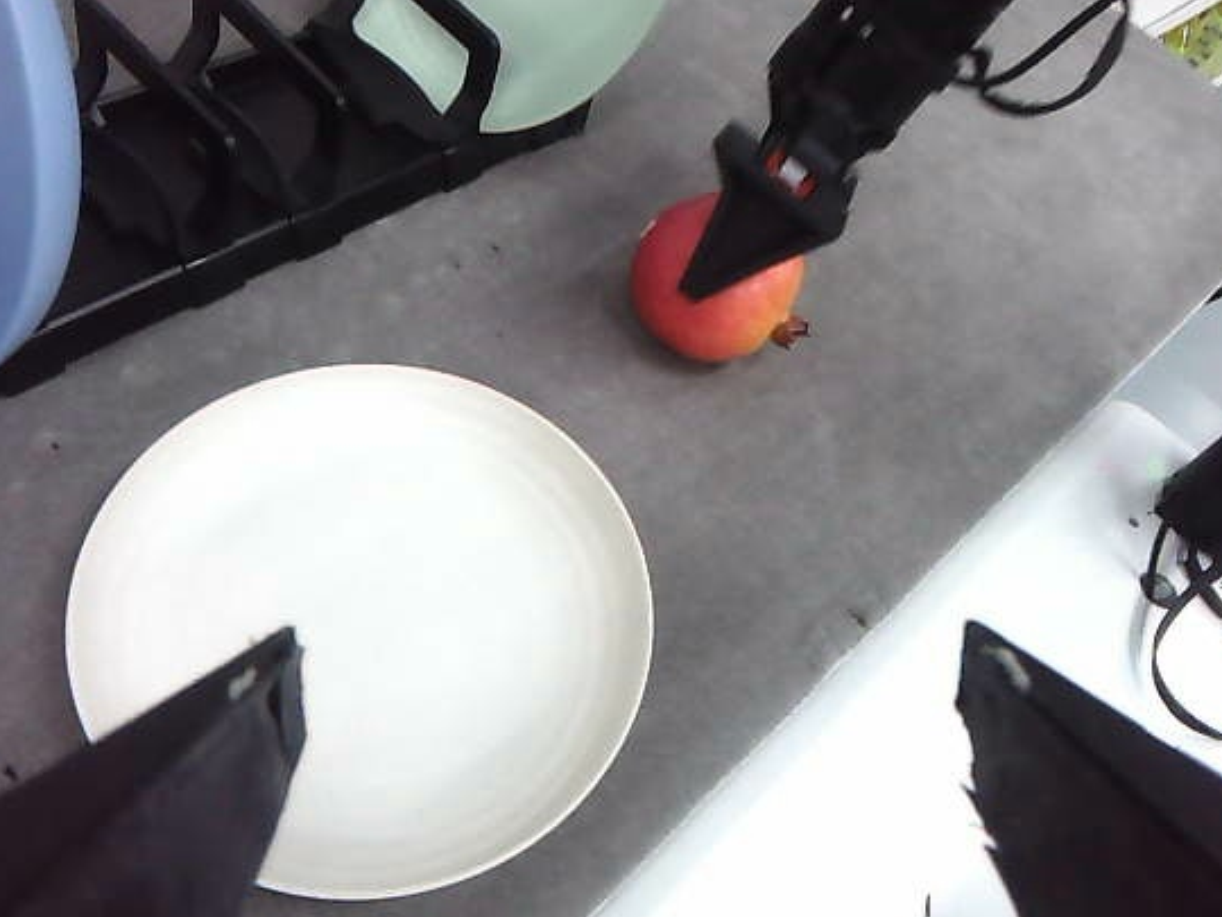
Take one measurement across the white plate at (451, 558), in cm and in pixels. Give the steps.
True size ≈ 20.4 cm
Edges: (159, 442), (579, 801)
Size in pixels = sqrt((579 - 159)^2 + (801 - 442)^2) = 553 px
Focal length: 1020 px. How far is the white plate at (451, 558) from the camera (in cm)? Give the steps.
Depth = focal length * true size / size in pixels = 1020 * 20.4 / 553 = 37.6 cm
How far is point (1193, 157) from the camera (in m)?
0.759
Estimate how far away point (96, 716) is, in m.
0.335
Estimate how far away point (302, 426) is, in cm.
41.8
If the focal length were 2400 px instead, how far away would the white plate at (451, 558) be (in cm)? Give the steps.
Depth = focal length * true size / size in pixels = 2400 * 20.4 / 553 = 88.5 cm
